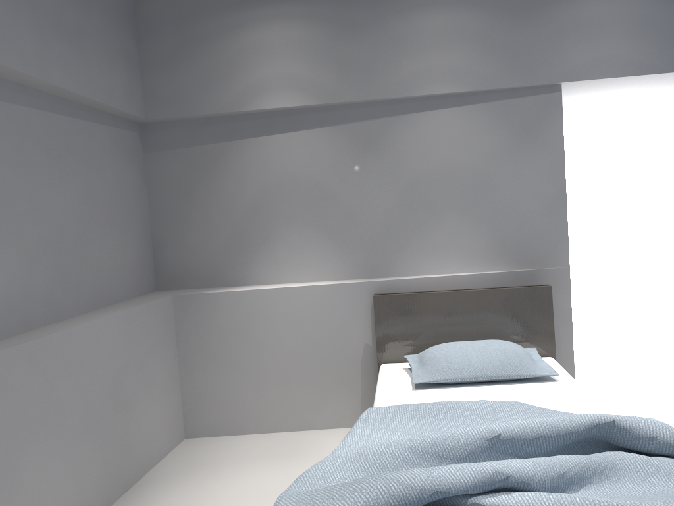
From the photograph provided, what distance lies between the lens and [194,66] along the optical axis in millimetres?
3631

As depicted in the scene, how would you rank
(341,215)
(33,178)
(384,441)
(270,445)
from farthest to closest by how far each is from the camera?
1. (341,215)
2. (270,445)
3. (33,178)
4. (384,441)

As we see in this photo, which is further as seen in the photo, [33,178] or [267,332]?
[267,332]

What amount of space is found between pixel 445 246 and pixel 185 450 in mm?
1985

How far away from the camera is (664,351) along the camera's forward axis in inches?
179

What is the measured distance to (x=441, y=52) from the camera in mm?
3497

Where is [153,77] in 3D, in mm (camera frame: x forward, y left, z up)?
(3658, 1153, 1099)

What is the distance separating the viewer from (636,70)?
3410 millimetres

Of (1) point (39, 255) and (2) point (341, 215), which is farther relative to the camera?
(2) point (341, 215)

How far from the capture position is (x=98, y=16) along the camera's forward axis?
3144 millimetres

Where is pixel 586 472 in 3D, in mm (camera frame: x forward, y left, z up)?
(1712, -731, -642)

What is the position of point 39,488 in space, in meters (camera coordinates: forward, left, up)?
(2.33, 1.19, -0.94)

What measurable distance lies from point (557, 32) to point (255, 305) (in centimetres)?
242

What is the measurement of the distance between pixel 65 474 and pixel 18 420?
0.40 m

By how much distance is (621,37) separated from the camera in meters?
3.40

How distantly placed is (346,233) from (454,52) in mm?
1269

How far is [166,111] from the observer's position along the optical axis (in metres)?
3.66

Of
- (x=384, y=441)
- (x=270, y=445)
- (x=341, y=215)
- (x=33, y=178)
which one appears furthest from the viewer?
(x=341, y=215)

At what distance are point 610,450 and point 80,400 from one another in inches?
85.5

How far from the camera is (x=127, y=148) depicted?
359 cm

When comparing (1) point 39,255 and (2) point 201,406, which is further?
(2) point 201,406

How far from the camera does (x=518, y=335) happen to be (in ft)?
11.1

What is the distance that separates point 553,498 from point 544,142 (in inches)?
96.6
